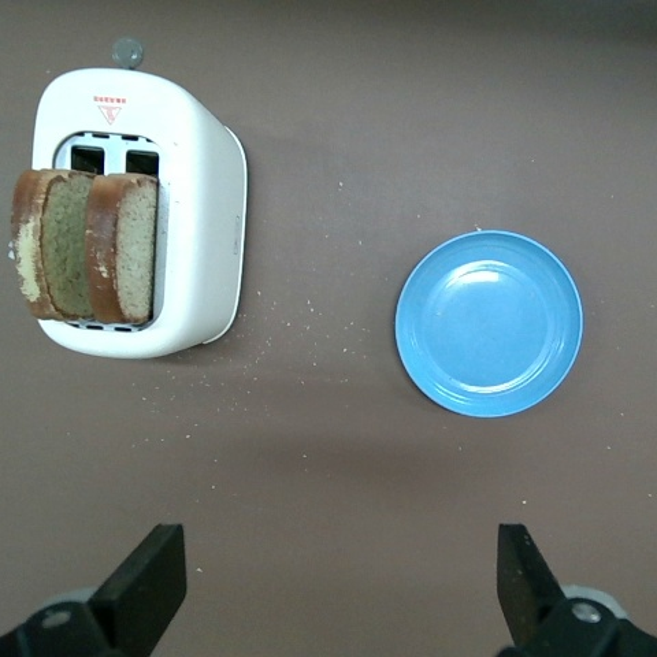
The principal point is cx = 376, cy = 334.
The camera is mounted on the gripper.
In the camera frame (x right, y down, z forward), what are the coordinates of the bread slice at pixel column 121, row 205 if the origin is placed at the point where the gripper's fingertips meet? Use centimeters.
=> -15.4, -14.5, 17.4
